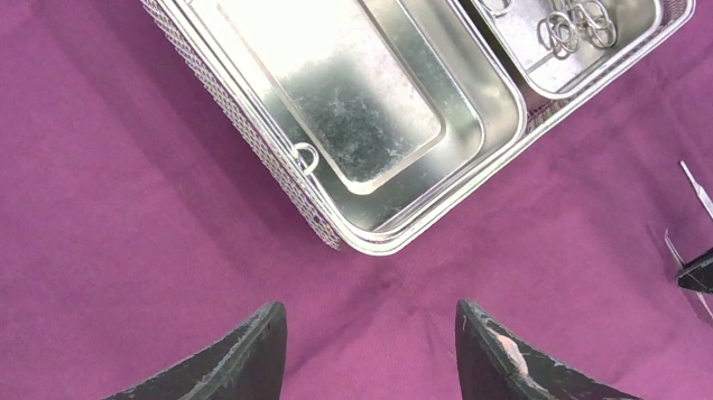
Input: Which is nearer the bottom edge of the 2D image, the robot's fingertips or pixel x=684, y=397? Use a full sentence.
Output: Pixel x=684, y=397 is nearer the bottom of the 2D image than the robot's fingertips.
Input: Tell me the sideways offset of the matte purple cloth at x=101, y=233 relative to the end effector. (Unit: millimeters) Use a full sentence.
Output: The TCP must translate sideways to align with the matte purple cloth at x=101, y=233, by 162 millimeters left.
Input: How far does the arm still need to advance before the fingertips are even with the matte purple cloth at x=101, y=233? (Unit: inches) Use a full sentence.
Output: Looking down the gripper's axis, the fingertips are behind the matte purple cloth at x=101, y=233 by 4.5 inches.
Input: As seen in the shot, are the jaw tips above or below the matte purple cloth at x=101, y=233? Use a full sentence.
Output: In the shot, the jaw tips are below the matte purple cloth at x=101, y=233.
